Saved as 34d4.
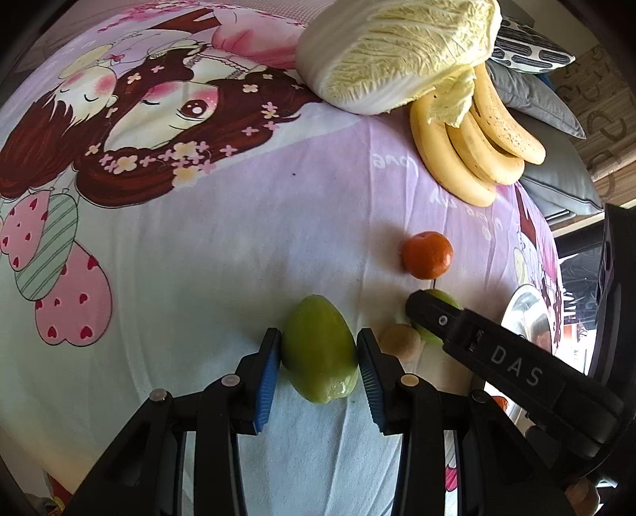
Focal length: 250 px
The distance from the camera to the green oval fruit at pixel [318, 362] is 101mm.
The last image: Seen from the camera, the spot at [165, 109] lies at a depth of 121mm.
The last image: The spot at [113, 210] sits 101mm from the camera.
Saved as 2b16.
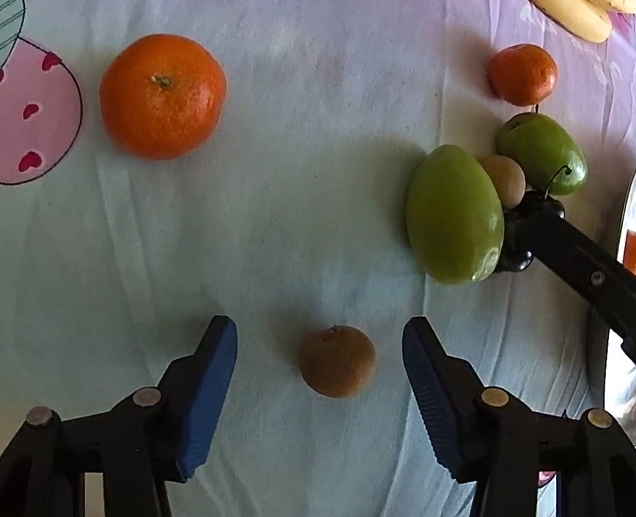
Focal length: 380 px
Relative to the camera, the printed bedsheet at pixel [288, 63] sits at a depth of 128mm.
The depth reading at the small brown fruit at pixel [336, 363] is 116mm.
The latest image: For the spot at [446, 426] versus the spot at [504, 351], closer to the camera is the spot at [446, 426].
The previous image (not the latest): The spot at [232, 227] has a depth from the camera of 127mm.
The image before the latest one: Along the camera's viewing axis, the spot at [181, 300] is 110mm out.
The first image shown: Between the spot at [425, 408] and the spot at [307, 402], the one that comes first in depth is the spot at [425, 408].
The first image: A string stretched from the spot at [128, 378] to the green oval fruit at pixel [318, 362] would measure 100mm.
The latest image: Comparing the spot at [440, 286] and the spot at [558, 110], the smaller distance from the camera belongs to the spot at [440, 286].
